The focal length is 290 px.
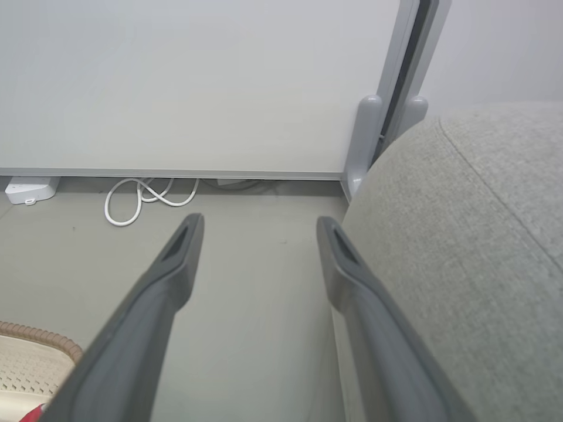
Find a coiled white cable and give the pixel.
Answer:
(148, 196)

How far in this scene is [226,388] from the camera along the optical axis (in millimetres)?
368

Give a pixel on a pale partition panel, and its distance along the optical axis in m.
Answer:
[124, 87], 0.462 m

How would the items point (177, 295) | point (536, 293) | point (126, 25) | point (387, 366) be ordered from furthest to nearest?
point (126, 25), point (536, 293), point (177, 295), point (387, 366)

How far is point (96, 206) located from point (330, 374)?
0.567 meters

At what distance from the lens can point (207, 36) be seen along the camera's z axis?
42.0 cm

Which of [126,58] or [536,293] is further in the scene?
[126,58]

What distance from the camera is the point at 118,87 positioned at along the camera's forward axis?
0.462 m

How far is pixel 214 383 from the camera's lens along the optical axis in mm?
372

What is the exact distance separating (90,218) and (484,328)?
0.664 meters

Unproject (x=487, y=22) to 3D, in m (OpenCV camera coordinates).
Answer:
(0.308, -0.282, 0.429)

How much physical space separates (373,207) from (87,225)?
57.2 cm

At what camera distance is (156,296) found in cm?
7.1

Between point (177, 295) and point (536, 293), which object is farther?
point (536, 293)

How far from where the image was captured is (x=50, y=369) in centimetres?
28.0

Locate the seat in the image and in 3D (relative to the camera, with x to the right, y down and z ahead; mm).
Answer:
[505, 234], at (103, 11, 136)

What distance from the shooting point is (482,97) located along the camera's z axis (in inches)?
19.98

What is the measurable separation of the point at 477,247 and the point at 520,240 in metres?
0.017

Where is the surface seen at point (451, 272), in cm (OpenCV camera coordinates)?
(8.5, 3.1, 14.8)

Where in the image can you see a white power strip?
[31, 189]

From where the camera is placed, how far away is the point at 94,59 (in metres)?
0.429
